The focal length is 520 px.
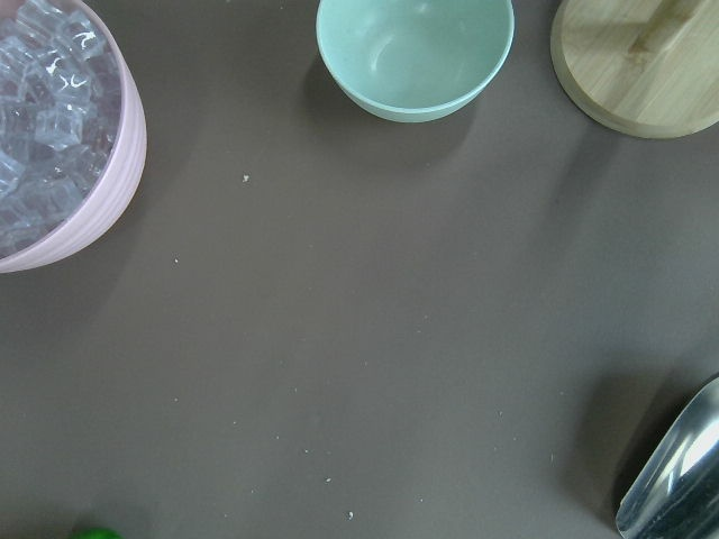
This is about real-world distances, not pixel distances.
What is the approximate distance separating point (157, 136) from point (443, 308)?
262 mm

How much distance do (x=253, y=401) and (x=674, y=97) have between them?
379mm

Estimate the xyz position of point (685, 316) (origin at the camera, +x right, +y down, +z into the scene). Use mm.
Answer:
(226, 34, 361)

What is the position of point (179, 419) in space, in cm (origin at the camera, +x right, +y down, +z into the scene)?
(-13.0, 10.9, 37.2)

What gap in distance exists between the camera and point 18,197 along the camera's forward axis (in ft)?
1.148

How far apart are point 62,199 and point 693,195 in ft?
1.453

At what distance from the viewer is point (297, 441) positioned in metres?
0.364

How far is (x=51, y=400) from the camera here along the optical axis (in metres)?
0.381

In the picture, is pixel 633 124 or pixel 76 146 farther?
pixel 633 124

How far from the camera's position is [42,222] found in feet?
1.134

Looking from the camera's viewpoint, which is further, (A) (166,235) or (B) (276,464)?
(A) (166,235)

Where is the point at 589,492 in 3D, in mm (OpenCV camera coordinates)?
(152, 149, 345)

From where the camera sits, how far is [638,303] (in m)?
0.365

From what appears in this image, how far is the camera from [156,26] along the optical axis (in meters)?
0.433

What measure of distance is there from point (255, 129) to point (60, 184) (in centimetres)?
14.4

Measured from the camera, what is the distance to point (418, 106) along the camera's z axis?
38.7cm

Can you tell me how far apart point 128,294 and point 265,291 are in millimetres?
105

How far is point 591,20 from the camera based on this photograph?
1.297 feet

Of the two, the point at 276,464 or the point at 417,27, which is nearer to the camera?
the point at 276,464

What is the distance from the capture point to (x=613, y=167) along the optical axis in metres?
0.384

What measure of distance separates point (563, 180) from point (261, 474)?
0.998 ft
